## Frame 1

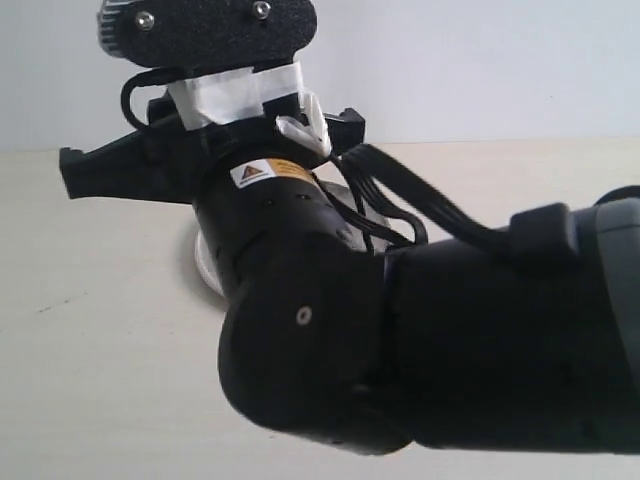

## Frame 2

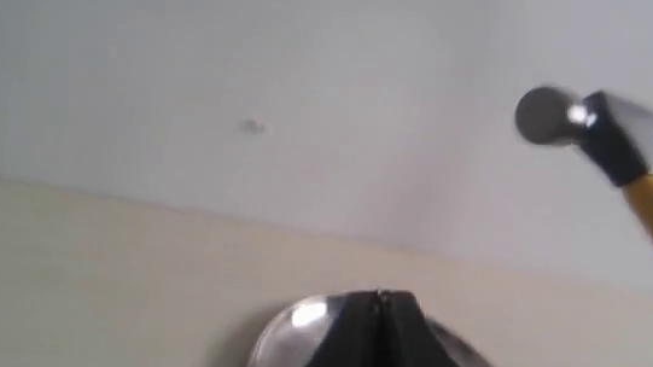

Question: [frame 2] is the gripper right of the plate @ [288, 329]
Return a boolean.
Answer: true

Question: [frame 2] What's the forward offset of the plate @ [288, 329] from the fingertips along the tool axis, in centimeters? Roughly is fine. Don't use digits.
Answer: thirty-five centimetres

